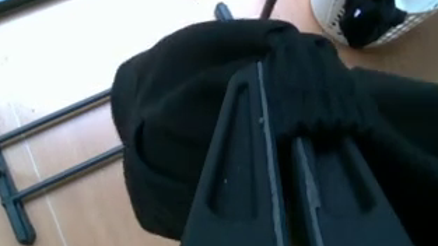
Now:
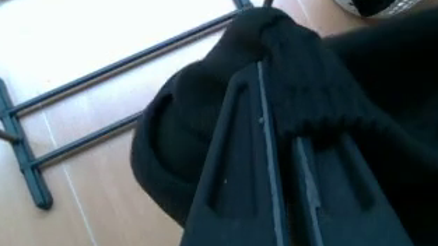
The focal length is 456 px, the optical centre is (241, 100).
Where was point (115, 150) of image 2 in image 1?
[101, 182]
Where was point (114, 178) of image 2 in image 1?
[99, 212]
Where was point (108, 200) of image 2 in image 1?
[94, 235]
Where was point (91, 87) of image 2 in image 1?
[77, 117]
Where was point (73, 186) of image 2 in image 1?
[57, 220]
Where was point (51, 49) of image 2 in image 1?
[35, 78]
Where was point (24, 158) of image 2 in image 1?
[6, 192]
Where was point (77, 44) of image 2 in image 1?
[63, 72]
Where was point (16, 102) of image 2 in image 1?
out of view
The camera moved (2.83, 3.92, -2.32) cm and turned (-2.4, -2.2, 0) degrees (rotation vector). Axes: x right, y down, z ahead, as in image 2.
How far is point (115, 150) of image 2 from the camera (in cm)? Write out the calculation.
Match in image 1: (101, 182)
Lens distortion: small
Corrected for the turn = (101, 182) rotated by (2.4, 2.2, 0) degrees = (121, 162)
Disparity in y = 162 - 150 = 12 px
Pixels from centre = 162 - 100 = 62 px
Depth = (focal length * move down - pixels from centre * move ahead) / disparity = (456 * 3.92 - 62 * (-2.32)) / 12 = (1787.52 - (-143.84)) / 12 = 1931.36 / 12 = 160.9 cm
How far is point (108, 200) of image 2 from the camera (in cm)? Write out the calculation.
Match in image 1: (94, 235)
Lens distortion: small
Corrected for the turn = (94, 235) rotated by (2.4, 2.2, 0) degrees = (115, 213)
Disparity in y = 213 - 200 = 13 px
Pixels from centre = 213 - 100 = 113 px
Depth = (focal length * move down - pixels from centre * move ahead) / disparity = (456 * 3.92 - 113 * (-2.32)) / 13 = (1787.52 - (-262.16)) / 13 = 2049.68 / 13 = 157.7 cm
